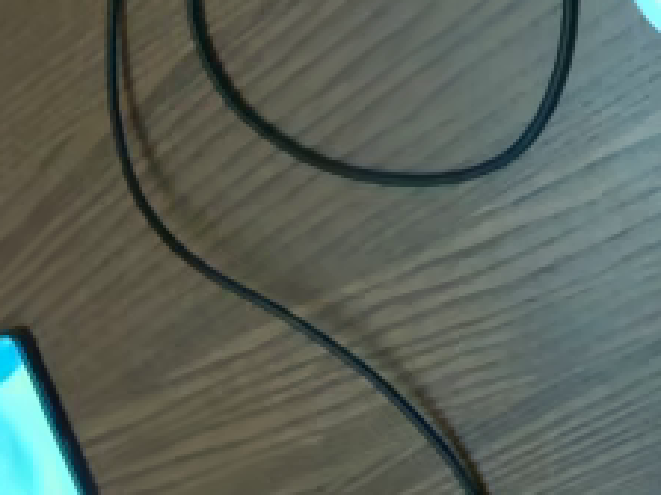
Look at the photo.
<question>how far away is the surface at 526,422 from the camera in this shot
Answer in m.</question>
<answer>The surface at 526,422 sits about 0.380m away.</answer>
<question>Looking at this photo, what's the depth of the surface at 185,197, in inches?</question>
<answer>It's roughly 17.2in from the lens.</answer>
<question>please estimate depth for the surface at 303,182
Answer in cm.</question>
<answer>It's roughly 40.7cm from the lens.</answer>
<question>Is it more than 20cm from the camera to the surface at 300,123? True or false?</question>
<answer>true</answer>
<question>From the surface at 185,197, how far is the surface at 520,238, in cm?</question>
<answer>15.5cm or so.</answer>
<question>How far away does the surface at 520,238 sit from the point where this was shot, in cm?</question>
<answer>Around 36.6cm.</answer>
